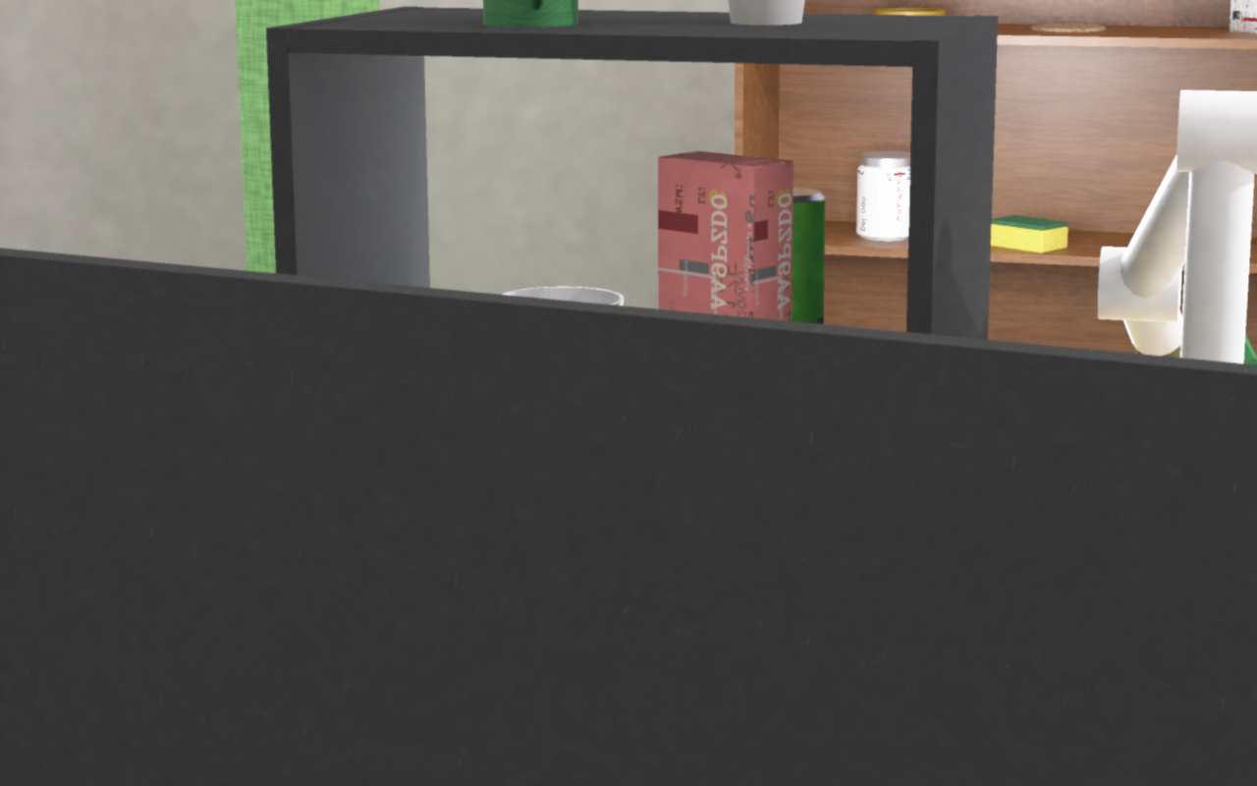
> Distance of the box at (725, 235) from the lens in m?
1.65 m.
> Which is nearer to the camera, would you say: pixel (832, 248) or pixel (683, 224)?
Pixel (683, 224).
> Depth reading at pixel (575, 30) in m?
1.65 m.
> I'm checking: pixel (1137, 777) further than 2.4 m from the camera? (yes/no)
No.
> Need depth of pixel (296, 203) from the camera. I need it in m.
1.72 m.
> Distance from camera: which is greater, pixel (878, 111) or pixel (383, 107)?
Pixel (878, 111).
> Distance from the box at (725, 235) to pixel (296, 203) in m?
0.33 m.
